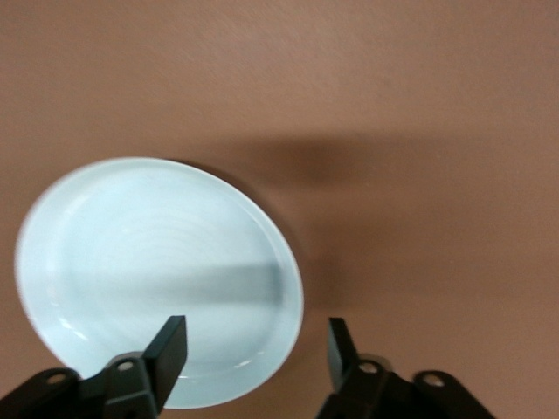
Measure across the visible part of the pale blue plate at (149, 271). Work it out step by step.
Physical size ≈ 18.9 cm
Edges: (21, 229), (299, 331)
Size in pixels = √((299 - 21)² + (331 - 229)²) = 296 px
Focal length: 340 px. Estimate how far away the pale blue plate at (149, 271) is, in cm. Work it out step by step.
Distance = focal length × physical size / size in pixels = 340 × 18.9 / 296 = 21.7 cm
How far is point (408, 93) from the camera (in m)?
0.191
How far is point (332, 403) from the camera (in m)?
0.089
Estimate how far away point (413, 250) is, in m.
0.218
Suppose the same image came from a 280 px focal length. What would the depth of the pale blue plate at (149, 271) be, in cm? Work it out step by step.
Distance = focal length × physical size / size in pixels = 280 × 18.9 / 296 = 17.9 cm
